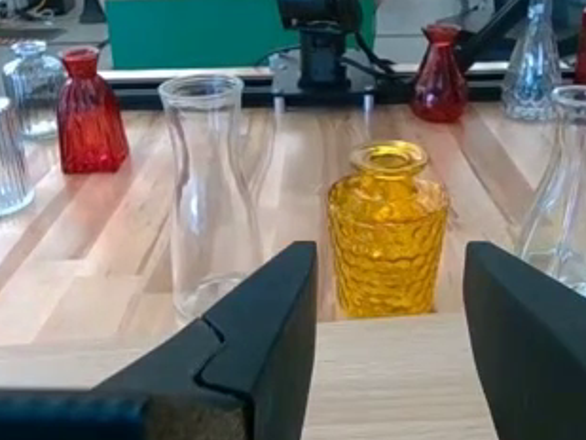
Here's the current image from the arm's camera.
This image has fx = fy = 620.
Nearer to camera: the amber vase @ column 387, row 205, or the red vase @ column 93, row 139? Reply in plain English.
Comparing the amber vase @ column 387, row 205 and the red vase @ column 93, row 139, the smaller distance from the camera belongs to the amber vase.
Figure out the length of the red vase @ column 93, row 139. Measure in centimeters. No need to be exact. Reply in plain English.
The real-world length of the red vase @ column 93, row 139 comes to approximately 11 cm.
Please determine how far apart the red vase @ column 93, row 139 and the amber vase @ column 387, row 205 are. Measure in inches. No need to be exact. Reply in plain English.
distance from the red vase @ column 93, row 139 to the amber vase @ column 387, row 205 is roughly 14 in
